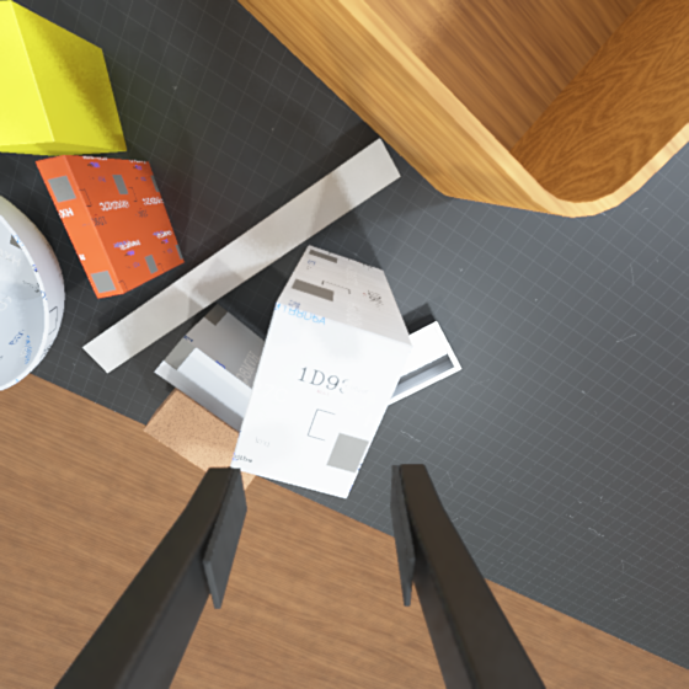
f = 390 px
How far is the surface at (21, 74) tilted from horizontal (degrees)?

0°

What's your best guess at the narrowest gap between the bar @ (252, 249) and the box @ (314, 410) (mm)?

6 mm

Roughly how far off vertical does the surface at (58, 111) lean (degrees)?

0°

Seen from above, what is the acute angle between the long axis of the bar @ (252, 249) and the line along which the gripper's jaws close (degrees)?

32°

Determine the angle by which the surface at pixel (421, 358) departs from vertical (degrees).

90°

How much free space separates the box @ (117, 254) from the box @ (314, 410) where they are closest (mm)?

90 mm

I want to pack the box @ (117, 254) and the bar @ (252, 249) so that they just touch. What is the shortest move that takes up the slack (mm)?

9 mm

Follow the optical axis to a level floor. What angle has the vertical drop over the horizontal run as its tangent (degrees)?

67°

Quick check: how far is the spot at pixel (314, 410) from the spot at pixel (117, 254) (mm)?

151 mm

